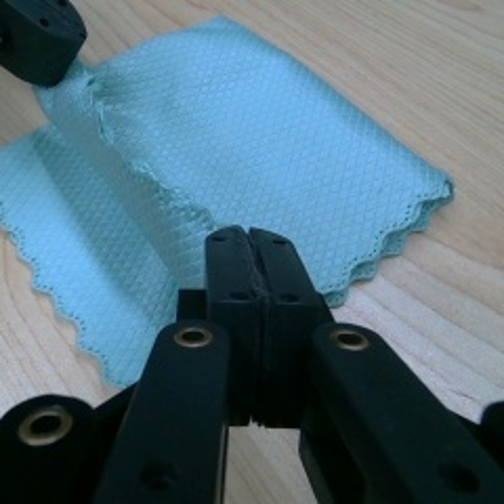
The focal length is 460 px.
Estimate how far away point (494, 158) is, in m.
0.165
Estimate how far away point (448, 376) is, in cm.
12.7
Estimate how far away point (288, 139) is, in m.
0.165
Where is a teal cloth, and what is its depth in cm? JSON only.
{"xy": [200, 139], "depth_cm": 16.6}
